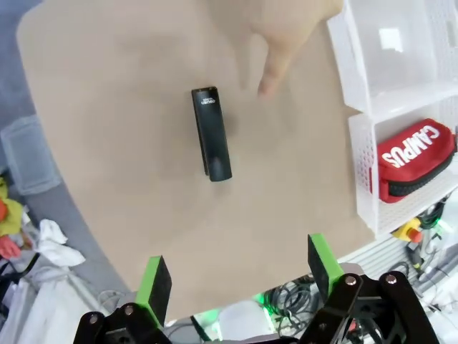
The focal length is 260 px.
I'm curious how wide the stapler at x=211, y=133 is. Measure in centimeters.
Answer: The stapler at x=211, y=133: about 3.1 centimeters.
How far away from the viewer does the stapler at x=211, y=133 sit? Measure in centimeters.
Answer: Somewhere near 30.1 centimeters.
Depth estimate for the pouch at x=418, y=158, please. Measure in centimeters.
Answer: The camera is 36.5 centimeters from the pouch at x=418, y=158.
